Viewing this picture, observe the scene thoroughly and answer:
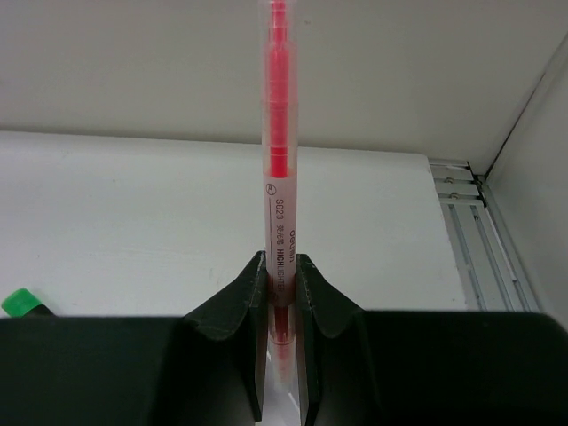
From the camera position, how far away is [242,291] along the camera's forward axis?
0.323ft

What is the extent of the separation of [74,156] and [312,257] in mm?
376

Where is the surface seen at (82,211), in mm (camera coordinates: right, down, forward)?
(-252, 0, 439)

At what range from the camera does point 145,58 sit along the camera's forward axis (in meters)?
0.432

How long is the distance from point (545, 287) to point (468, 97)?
9.80 inches

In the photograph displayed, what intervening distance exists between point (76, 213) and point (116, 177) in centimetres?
7.2

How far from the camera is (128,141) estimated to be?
1.720ft

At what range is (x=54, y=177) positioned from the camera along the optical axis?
0.476 m

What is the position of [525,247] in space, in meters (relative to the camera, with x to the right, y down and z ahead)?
(0.314, 0.046, 0.443)

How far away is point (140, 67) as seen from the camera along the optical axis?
1.450ft

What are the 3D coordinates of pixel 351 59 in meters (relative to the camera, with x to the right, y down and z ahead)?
(0.084, -0.182, 0.417)

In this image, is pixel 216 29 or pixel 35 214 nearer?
pixel 216 29

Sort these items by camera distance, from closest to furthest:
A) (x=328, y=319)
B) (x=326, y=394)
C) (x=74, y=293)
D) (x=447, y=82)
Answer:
(x=326, y=394)
(x=328, y=319)
(x=74, y=293)
(x=447, y=82)

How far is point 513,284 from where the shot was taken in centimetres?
40.4

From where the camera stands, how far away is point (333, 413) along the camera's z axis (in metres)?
0.053

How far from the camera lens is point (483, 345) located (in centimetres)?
3.2

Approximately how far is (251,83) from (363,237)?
0.241m

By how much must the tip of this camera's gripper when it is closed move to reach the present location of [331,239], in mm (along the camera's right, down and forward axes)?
(60, 12, 267)

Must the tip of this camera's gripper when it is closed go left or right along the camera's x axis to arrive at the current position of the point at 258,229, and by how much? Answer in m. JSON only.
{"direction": "left", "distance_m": 0.027}

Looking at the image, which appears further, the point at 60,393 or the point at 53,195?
the point at 53,195

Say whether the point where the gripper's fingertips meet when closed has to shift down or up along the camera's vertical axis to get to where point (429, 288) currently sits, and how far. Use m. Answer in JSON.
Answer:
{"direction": "down", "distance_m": 0.063}

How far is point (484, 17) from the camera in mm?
369

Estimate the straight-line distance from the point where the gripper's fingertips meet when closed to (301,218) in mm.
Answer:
286

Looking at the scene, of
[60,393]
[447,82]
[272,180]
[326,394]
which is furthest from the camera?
[447,82]

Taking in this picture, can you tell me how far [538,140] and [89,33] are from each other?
1.845 ft

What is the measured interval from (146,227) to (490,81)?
457 mm

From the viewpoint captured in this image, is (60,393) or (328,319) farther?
(328,319)
